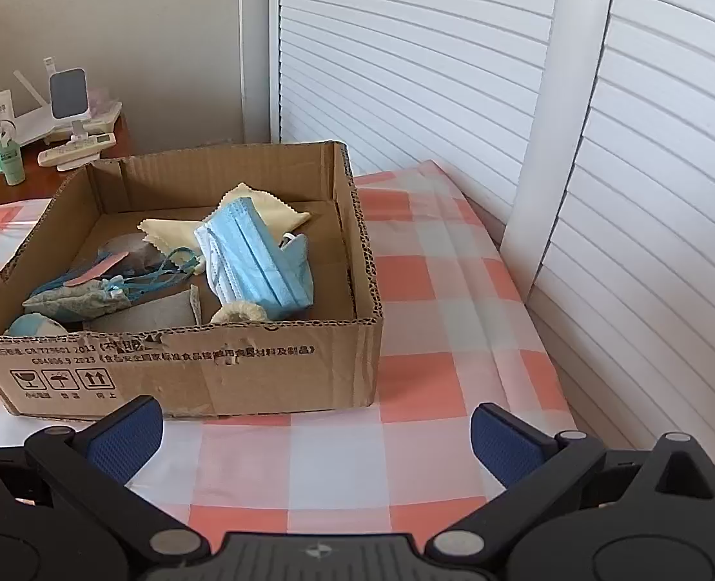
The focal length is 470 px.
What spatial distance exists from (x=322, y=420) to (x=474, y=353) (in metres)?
0.122

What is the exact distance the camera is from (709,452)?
0.922 feet

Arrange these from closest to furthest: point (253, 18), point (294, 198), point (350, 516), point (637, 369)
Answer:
point (350, 516) < point (637, 369) < point (294, 198) < point (253, 18)

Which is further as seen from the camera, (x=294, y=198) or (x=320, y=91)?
(x=320, y=91)

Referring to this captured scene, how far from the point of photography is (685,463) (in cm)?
7.2

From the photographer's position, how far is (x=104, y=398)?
0.258m

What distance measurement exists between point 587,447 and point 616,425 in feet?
1.169

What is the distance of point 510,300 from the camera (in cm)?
38.9

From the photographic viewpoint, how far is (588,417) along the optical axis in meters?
0.403

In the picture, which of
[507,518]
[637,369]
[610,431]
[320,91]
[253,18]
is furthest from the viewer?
[253,18]

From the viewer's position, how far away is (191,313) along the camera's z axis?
1.030 ft

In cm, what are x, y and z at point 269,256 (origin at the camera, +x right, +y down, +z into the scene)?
(-5.6, -2.2, 30.5)

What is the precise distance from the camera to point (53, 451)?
0.235ft

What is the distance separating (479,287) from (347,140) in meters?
0.466

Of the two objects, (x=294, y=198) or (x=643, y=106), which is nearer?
(x=643, y=106)

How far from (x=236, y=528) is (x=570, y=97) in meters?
0.378

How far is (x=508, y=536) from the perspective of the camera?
5.8cm

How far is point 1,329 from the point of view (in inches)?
10.17

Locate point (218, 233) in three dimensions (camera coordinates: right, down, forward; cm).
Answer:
(-9.4, -3.9, 31.9)

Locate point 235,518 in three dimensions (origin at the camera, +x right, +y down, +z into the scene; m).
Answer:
(-0.066, 0.127, 0.240)

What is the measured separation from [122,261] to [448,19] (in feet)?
1.382

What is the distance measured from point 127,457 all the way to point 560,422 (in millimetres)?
278

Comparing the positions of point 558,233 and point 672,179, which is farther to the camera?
point 558,233
